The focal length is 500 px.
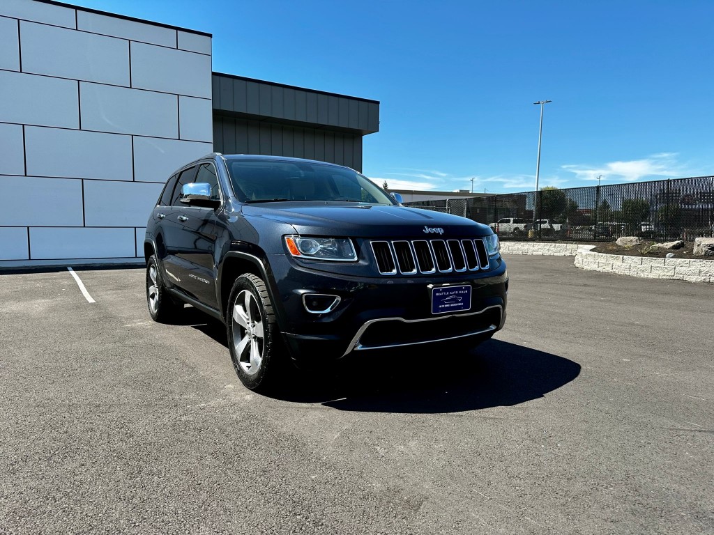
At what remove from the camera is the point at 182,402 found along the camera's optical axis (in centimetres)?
348

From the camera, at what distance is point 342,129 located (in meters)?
21.9

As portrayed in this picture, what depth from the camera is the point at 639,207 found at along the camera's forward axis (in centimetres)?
1527

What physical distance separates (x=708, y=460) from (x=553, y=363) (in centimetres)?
174

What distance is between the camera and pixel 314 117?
67.3 feet

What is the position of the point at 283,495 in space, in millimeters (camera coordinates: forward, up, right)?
(2311, -1051, -338)

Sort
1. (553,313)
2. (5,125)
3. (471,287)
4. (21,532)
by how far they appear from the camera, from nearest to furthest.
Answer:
(21,532) → (471,287) → (553,313) → (5,125)

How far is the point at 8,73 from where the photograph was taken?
45.3 ft

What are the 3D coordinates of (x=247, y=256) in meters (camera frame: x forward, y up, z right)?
(3.55, 0.08, -0.78)

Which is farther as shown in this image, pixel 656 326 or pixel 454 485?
pixel 656 326

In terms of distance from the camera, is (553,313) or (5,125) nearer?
(553,313)

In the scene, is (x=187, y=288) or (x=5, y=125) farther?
(x=5, y=125)

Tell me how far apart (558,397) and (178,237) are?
383 centimetres

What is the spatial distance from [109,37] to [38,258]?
6888 mm

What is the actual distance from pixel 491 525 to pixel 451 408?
1.26 meters

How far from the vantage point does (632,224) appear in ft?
51.0

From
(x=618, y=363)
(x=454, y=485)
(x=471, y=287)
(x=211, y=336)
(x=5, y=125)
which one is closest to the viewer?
(x=454, y=485)

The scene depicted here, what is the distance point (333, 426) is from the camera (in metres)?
3.07

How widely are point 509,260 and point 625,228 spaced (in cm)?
366

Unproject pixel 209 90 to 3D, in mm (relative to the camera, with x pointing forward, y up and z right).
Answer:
(16656, 5862, -4891)

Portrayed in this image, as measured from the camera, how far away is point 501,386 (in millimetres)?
3781

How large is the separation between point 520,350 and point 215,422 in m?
3.00

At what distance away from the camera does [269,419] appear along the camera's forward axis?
10.4ft
